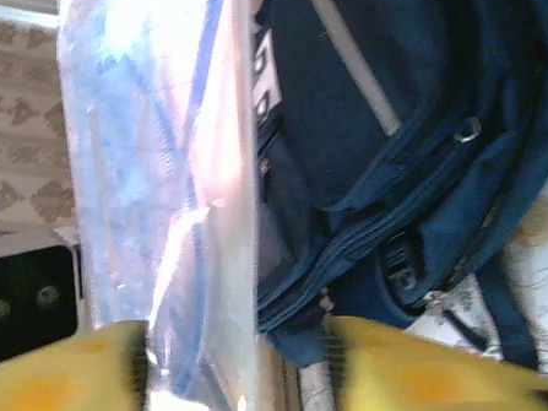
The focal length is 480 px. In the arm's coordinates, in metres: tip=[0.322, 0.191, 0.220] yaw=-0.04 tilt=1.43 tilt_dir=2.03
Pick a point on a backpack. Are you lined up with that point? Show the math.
Backpack: pixel (439, 16)
Where the gripper would land if it went straight down: right of the picture
Gap right in the picture ≈ -0.030 m
Gap up in the picture ≈ 0.180 m
Picture right, in the arm's axes = (cos(yaw), sin(yaw)) = (cos(-0.04), sin(-0.04)) = (0.999, -0.040)
Picture up, in the arm's axes = (-sin(yaw), cos(yaw)) = (0.040, 0.999)
Move = gap right * picture right + gap up * picture up = -0.030 * (0.999, -0.040) + 0.180 * (0.040, 0.999) = (-0.023, 0.181) m
Goal = tip + move = (0.322, 0.191) + (-0.023, 0.181) = (0.299, 0.372) m
Distance to move = sqrt((-0.023)^2 + 0.181^2) = 0.182 m
Lined up (within 0.02 m)? 0.182 >= 0.02, so no
